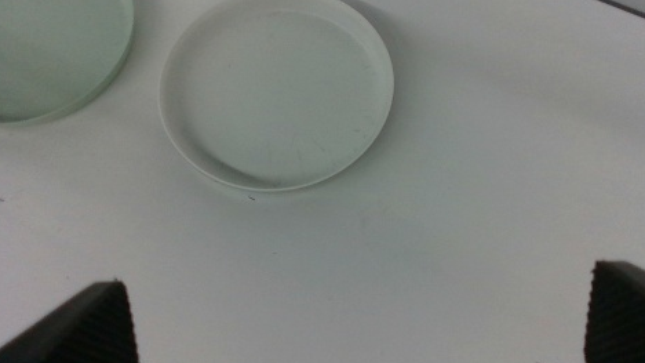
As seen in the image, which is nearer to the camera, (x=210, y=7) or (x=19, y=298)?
(x=19, y=298)

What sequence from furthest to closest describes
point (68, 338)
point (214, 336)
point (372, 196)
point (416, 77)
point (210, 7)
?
point (210, 7)
point (416, 77)
point (372, 196)
point (214, 336)
point (68, 338)

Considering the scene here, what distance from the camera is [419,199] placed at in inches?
18.37

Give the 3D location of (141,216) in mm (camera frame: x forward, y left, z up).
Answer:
(471, 136, -26)

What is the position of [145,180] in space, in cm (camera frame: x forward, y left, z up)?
(48.3, 13.7, 0.1)

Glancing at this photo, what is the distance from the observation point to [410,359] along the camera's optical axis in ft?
1.376

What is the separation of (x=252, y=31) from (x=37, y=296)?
26.7 centimetres

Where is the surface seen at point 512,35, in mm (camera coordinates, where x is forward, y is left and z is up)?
(524, -160, 124)

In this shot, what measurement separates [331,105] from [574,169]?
7.58 inches

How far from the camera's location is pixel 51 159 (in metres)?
0.494

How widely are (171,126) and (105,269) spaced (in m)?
0.118

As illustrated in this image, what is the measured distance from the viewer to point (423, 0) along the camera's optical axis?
0.542 metres

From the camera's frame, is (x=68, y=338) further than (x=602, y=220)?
No

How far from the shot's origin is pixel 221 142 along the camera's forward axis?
49.0 centimetres

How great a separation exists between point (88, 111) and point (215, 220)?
0.481 feet

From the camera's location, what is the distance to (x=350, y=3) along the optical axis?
543 millimetres

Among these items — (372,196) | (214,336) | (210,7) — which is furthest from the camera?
(210,7)

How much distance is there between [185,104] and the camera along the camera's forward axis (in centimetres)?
50.3

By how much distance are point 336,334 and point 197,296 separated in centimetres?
10.2

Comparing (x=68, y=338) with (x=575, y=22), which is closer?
(x=68, y=338)

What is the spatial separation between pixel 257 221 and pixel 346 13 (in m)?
0.194

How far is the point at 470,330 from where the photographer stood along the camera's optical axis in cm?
42.5

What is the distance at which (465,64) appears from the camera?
514mm
